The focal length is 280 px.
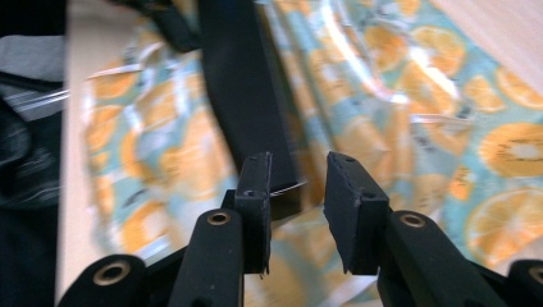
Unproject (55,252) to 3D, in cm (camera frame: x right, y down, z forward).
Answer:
(-18.2, 8.4, 23.4)

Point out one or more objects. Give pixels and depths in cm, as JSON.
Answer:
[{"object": "box", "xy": [240, 90], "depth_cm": 18.1}, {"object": "bag", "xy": [397, 82], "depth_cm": 21.3}]

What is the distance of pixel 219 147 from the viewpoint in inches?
8.52

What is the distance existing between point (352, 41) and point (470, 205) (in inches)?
5.89

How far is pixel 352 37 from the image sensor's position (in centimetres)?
23.2

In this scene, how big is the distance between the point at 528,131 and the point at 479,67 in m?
0.061

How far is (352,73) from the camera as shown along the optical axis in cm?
22.3

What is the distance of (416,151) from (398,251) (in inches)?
5.98

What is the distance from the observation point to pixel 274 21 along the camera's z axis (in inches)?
9.97

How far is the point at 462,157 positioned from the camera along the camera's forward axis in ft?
0.614

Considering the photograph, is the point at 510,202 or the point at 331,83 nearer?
the point at 510,202

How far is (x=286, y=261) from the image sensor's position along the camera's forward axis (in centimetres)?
17.5

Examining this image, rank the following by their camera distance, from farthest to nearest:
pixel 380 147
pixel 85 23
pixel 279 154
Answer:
1. pixel 85 23
2. pixel 380 147
3. pixel 279 154

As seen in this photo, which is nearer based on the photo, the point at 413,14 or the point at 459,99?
the point at 459,99

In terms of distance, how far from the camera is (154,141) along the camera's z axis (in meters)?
0.225

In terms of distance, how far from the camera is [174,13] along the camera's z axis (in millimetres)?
241

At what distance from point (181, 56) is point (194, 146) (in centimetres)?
9.6

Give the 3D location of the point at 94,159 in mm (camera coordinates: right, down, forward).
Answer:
(-142, 5, 222)
